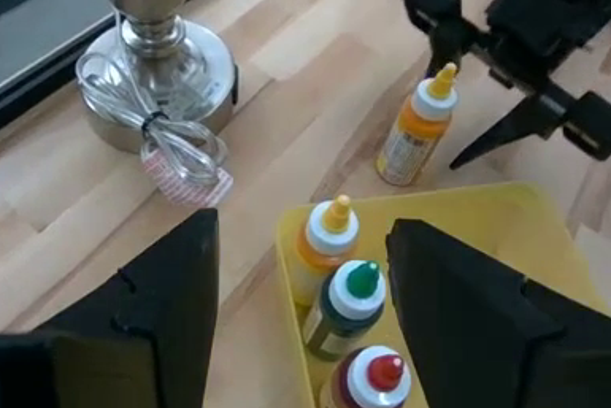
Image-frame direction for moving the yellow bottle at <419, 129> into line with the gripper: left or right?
left
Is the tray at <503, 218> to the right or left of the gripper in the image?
right
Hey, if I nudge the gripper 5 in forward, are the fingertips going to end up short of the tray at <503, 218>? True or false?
true
